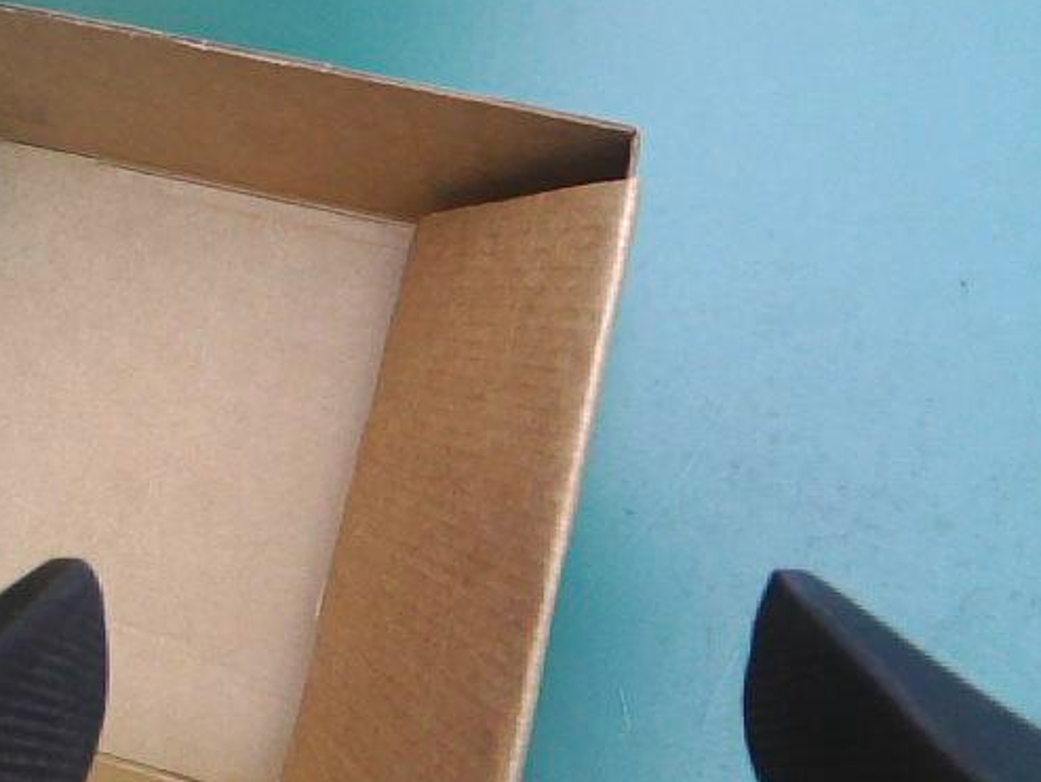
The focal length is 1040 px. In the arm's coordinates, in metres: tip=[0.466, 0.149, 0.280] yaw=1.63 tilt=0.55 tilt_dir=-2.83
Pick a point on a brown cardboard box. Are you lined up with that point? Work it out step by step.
Brown cardboard box: at (239, 329)
Spot straight below the gripper: (488, 599)
Error right in the image ≈ -0.088 m
Error up in the image ≈ 0.077 m
Image right, in the arm's axes = (cos(yaw), sin(yaw)) = (cos(1.63), sin(1.63)) = (-0.059, 0.998)
Image up, in the arm's axes = (-sin(yaw), cos(yaw)) = (-0.998, -0.059)
Move = error right × image right + error up × image up = -0.088 × (-0.059, 0.998) + 0.077 × (-0.998, -0.059) = (-0.072, -0.092) m
Target = tip + move = (0.466, 0.149) + (-0.072, -0.092) = (0.394, 0.057) m
Distance to move = √((-0.072)² + (-0.092)²) = 0.117 m
Lined up (within 0.02 m)? 0.117 ≥ 0.02, so no
